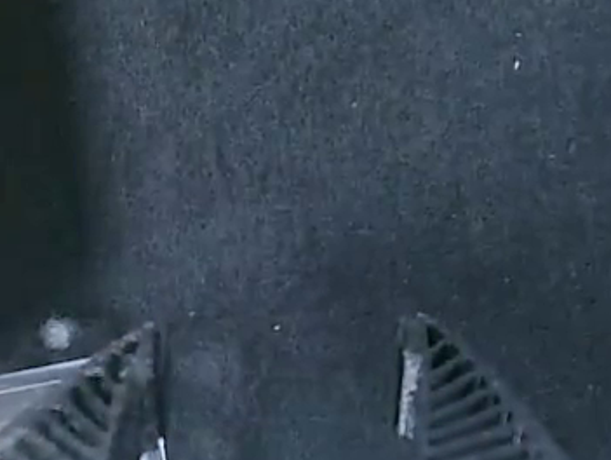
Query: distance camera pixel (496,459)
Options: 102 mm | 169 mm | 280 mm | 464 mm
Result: 102 mm
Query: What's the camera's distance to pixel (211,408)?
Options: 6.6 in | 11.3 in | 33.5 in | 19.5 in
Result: 6.6 in
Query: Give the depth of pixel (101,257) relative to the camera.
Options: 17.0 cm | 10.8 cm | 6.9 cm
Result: 17.0 cm
